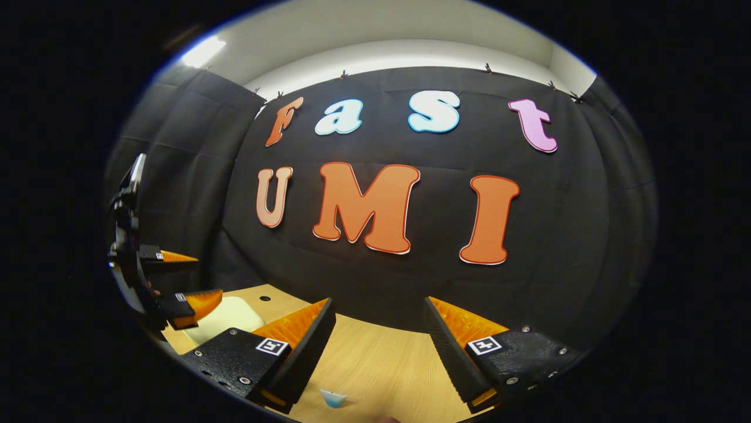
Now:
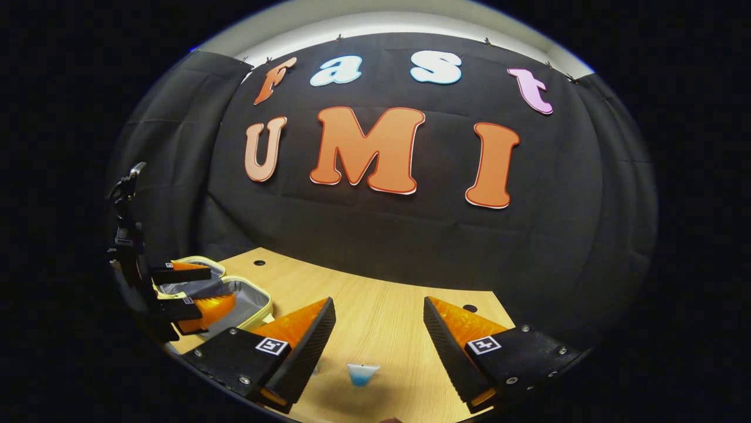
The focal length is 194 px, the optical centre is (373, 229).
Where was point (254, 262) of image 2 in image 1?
[261, 297]
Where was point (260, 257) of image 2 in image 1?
[267, 293]
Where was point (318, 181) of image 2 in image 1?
[320, 236]
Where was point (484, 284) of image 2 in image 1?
hidden
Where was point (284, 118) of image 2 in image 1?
[290, 169]
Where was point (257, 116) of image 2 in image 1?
[268, 160]
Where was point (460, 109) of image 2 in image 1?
[457, 161]
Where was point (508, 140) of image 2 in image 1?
[507, 192]
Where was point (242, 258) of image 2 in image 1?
[249, 292]
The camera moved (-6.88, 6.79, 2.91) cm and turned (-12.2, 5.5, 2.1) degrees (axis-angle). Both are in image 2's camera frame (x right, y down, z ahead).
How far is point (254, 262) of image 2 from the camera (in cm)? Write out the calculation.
In image 1: (261, 297)
Lens distortion: too large to triangulate
Depth ≈ 70.6 cm
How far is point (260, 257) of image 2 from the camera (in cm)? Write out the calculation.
In image 1: (267, 293)
Lens distortion: too large to triangulate
Depth ≈ 75.7 cm
